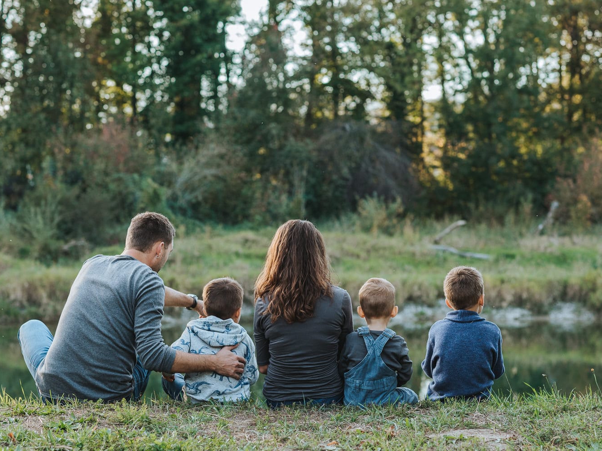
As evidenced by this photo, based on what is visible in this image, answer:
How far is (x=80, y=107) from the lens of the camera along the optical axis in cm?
2018

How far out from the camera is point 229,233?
15816 mm

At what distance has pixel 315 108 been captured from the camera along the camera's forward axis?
22.6 metres

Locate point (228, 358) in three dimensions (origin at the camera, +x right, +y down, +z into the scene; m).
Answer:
(-0.41, 0.76, 3.54)

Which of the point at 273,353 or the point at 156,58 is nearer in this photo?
the point at 273,353

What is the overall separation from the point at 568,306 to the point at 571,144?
13.1 meters

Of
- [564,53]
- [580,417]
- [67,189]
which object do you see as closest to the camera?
[580,417]

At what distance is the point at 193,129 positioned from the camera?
21867 millimetres

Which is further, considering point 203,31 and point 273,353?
point 203,31

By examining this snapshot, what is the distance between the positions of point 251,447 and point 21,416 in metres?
1.29

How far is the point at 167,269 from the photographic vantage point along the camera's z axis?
12.2 metres

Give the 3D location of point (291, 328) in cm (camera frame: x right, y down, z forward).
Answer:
(-5, 59, 359)

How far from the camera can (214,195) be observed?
18.5 metres

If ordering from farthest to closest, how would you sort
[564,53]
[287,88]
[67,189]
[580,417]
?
1. [564,53]
2. [287,88]
3. [67,189]
4. [580,417]

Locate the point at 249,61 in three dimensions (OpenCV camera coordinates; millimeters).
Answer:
(-1683, -5382, 20386)

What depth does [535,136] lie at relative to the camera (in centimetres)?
2293

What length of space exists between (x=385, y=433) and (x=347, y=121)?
60.2ft

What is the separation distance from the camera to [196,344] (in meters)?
3.60

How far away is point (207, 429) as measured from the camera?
3.14m

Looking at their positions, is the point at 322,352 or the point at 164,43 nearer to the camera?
the point at 322,352

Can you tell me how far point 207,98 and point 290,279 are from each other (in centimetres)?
1971

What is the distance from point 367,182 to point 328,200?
56.1 inches

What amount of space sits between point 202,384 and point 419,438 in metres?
1.34
